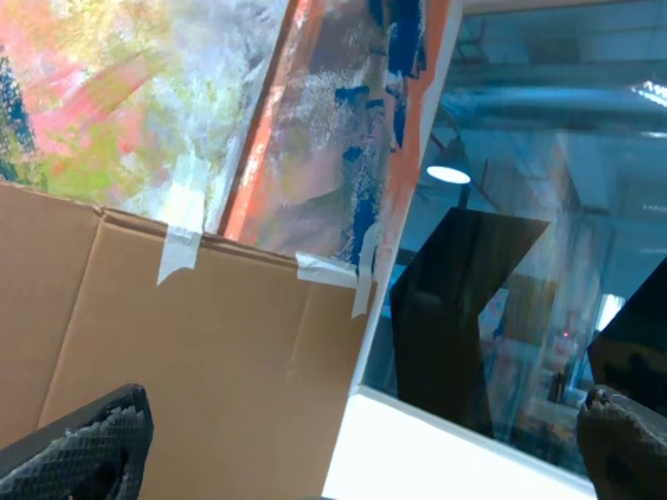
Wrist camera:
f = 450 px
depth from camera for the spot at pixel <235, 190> About 630 millimetres from the camera.
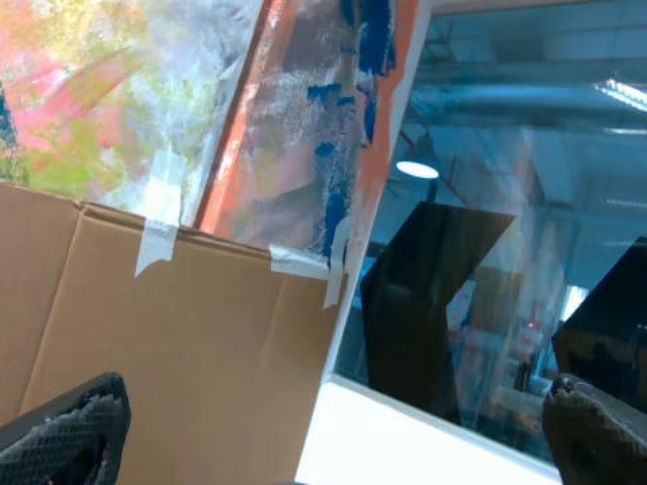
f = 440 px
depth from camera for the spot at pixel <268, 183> About 711 millimetres from the camera.
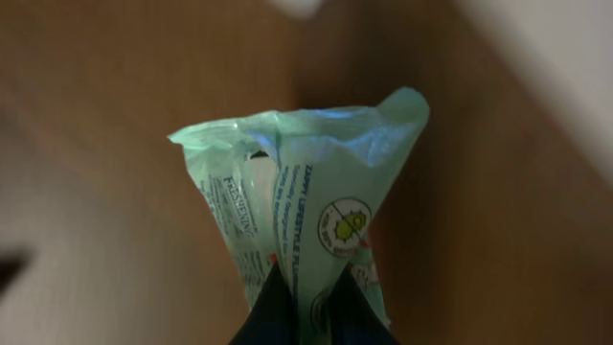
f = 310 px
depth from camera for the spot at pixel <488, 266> About 336 millimetres from the camera.
